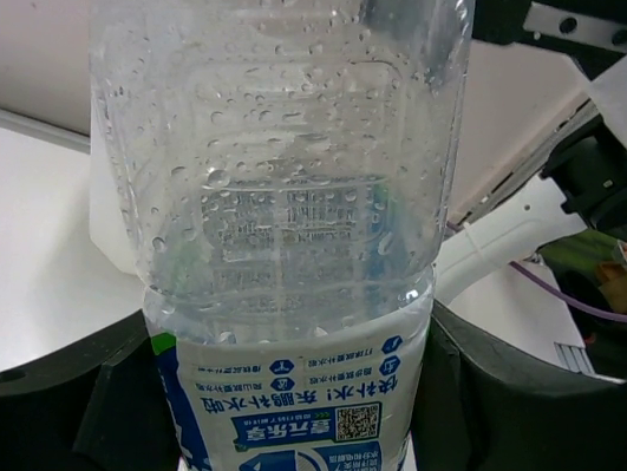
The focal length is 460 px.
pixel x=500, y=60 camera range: 66.7 cm
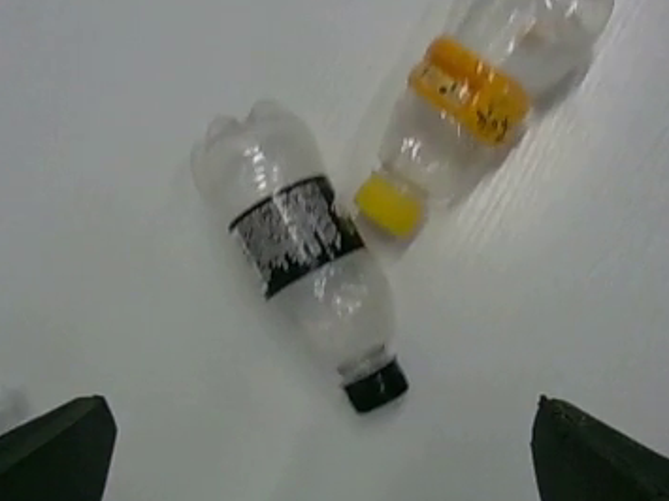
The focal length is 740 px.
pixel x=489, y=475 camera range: 36.7 cm
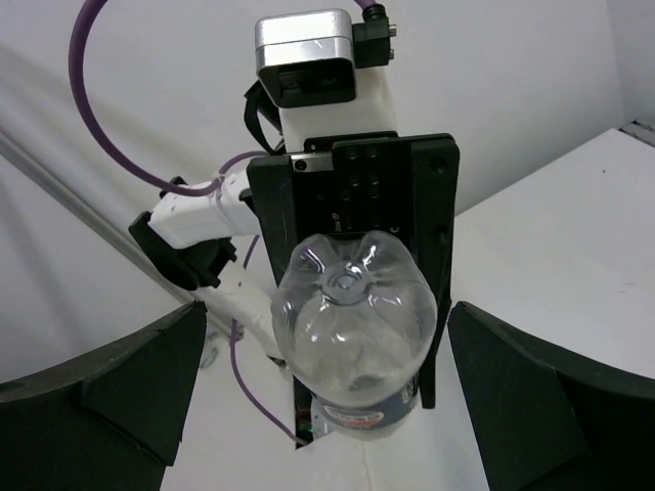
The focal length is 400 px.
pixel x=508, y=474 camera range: 10.0 cm
